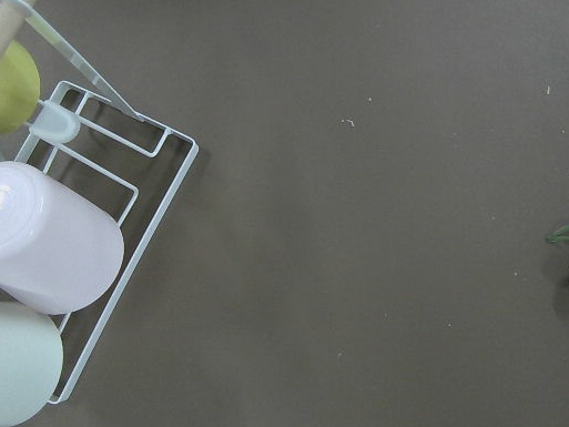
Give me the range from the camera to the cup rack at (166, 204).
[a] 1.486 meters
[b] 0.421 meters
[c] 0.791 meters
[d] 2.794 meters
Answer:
b
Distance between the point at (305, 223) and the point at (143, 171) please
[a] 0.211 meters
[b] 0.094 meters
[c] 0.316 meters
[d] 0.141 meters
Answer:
d
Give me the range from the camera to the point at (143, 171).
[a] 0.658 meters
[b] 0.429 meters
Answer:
b
